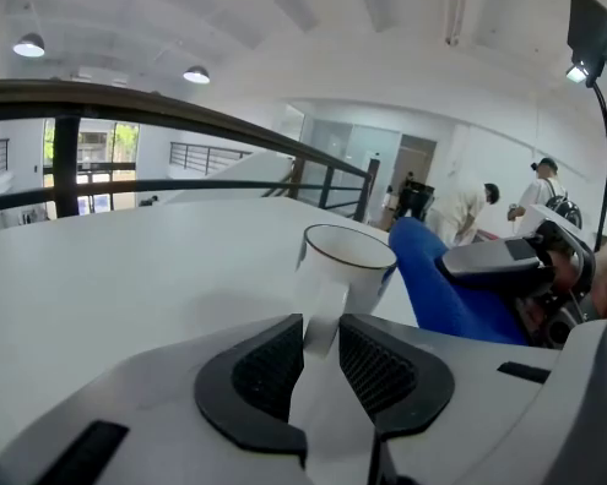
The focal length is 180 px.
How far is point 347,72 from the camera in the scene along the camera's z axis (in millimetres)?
2397

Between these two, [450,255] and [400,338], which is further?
[450,255]

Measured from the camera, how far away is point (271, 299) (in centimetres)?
21.7

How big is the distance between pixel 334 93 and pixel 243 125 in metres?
3.151

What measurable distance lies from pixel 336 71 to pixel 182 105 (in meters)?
3.528

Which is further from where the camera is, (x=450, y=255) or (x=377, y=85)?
(x=377, y=85)

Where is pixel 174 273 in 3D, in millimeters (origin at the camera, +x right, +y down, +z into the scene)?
(-159, 41, 206)

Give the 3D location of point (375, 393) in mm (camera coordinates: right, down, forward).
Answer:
(33, 74, 73)

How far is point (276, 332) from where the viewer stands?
0.091 metres

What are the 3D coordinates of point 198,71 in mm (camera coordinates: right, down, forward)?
(-2218, -3372, 2588)

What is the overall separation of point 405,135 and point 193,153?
5829 mm

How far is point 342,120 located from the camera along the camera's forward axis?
160.17 inches

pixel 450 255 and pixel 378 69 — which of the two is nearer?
pixel 450 255

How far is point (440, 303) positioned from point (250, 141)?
72.4 centimetres

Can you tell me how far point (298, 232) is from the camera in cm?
43.0

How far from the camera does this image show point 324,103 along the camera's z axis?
3.108 m

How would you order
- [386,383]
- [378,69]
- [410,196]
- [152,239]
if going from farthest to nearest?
[410,196] > [378,69] > [152,239] > [386,383]

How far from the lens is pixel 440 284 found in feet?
0.364

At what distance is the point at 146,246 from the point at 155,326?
0.148 metres

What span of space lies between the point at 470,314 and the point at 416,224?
9.9 cm

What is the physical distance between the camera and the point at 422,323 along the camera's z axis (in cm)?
11.1

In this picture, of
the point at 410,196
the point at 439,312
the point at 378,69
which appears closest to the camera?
the point at 439,312

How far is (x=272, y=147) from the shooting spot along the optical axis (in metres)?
0.733
